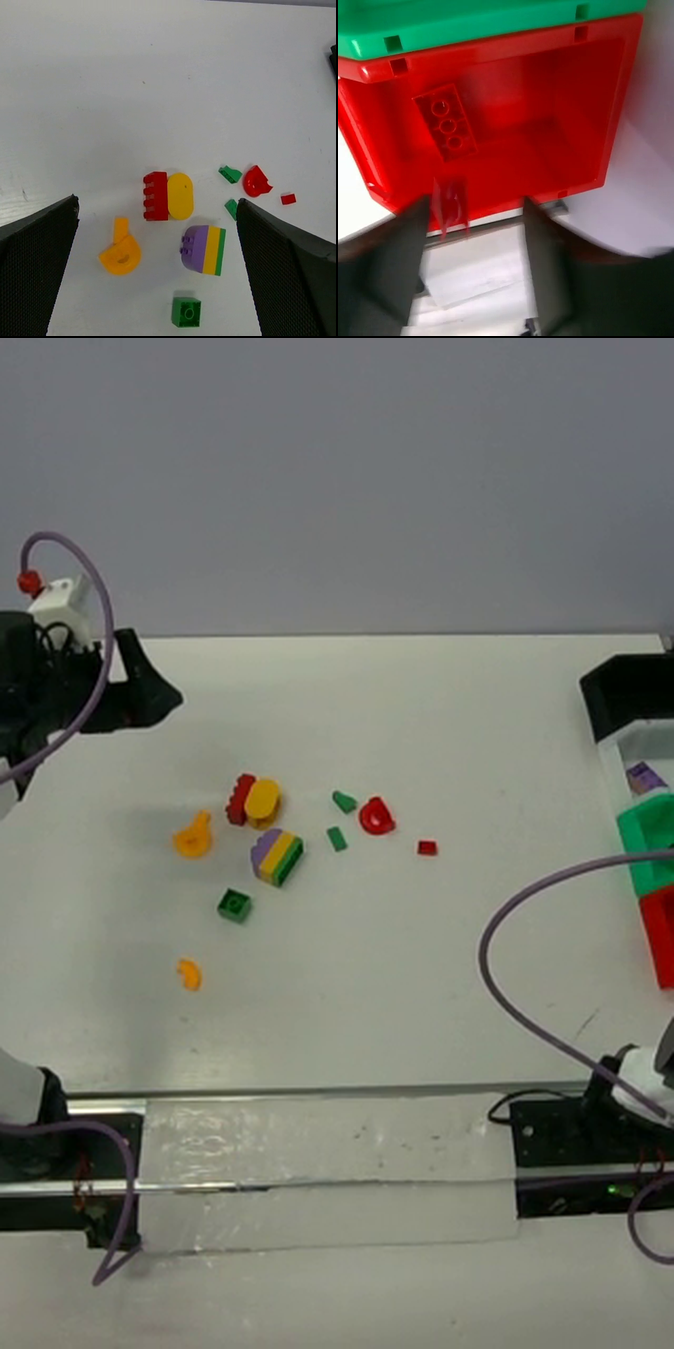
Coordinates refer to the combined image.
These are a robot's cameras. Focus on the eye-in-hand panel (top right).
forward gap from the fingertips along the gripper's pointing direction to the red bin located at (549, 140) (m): 0.092
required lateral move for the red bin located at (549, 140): right
